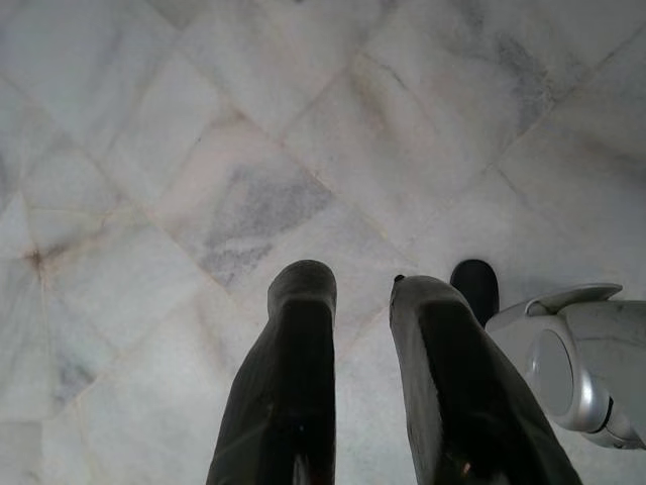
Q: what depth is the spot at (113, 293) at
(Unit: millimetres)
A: About 733 mm
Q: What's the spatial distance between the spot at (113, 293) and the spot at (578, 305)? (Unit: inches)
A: About 28.2 in
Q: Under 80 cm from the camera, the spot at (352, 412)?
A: Yes
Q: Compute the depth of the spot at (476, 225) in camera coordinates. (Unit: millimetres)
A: About 613 mm
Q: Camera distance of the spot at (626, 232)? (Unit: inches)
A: About 22.7 in
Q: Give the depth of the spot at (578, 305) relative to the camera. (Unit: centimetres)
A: About 29.0 cm
